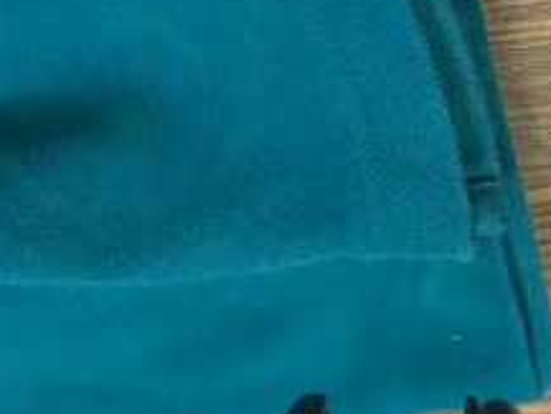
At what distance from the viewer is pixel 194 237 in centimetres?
18.8

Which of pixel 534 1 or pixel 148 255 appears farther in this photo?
pixel 148 255

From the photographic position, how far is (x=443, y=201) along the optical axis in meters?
0.183

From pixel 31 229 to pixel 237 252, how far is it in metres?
0.043

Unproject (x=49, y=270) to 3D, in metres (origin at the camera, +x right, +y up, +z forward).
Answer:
(-0.047, -0.013, 0.189)

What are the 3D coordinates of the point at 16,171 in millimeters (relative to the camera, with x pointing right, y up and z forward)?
(-53, 8, 184)

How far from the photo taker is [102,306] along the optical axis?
8.79 inches

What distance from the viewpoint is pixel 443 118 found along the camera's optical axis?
169 mm

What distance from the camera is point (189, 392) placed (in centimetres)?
23.9

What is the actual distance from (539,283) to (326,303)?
0.054 m

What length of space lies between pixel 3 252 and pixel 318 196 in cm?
6.7

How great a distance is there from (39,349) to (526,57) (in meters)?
0.149

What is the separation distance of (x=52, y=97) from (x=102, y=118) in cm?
1.1

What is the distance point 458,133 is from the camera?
176mm

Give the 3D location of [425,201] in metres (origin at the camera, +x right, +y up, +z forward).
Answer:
(0.034, 0.001, 0.182)

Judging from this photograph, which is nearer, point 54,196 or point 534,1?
point 534,1

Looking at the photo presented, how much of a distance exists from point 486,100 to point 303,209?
0.047 m

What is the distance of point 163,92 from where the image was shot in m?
0.175

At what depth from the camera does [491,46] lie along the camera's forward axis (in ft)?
0.558

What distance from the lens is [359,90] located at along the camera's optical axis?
166 mm
